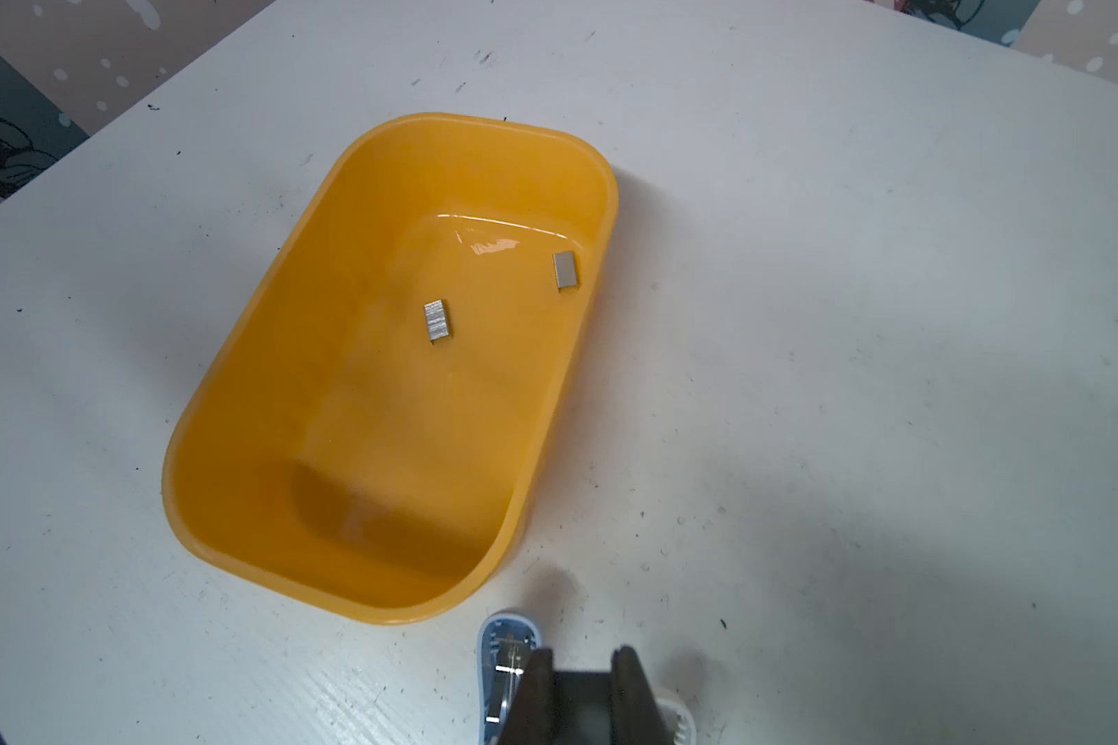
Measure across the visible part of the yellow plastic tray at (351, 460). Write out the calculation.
Actual size ≈ 25.5 cm
Edge pixels: (306, 601), (467, 117)
Size in pixels = √((467 − 306)² + (601 − 117)²) = 510 px
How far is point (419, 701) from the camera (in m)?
0.223
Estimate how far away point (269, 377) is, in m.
0.256
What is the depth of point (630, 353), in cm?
28.1
